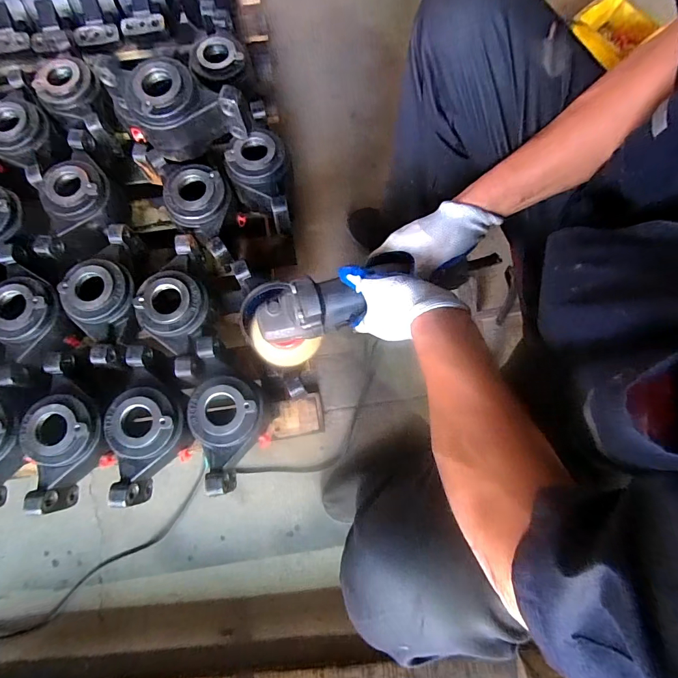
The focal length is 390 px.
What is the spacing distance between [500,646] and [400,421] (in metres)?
0.485

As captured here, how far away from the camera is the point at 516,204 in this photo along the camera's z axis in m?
0.423

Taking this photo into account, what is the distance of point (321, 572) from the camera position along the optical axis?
67.3 cm

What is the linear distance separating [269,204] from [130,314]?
28.6 cm

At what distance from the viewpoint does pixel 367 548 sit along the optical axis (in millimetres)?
281

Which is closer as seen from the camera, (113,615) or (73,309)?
(73,309)

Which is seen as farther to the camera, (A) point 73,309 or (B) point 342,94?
(B) point 342,94

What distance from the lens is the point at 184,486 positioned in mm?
709

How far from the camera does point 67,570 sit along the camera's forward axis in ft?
2.204

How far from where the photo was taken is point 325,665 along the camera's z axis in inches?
24.74

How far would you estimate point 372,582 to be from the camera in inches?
10.59

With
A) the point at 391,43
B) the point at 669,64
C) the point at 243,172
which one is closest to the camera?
the point at 669,64

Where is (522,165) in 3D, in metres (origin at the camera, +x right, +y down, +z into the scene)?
(0.186, -0.175, 0.401)

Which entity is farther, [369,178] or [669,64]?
[369,178]

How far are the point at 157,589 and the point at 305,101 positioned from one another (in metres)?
1.063

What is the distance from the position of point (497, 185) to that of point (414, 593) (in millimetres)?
382

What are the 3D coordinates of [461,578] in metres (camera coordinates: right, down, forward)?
(0.083, 0.164, 0.261)

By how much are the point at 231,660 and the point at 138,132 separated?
88.7cm

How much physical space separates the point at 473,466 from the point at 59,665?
2.699 feet

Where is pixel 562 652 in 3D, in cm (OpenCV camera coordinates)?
(11.4, 16.0, 19.5)

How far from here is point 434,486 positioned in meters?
0.316

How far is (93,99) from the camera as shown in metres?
0.699

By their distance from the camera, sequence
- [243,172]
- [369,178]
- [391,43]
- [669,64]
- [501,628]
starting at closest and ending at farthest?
[501,628] < [669,64] < [243,172] < [369,178] < [391,43]
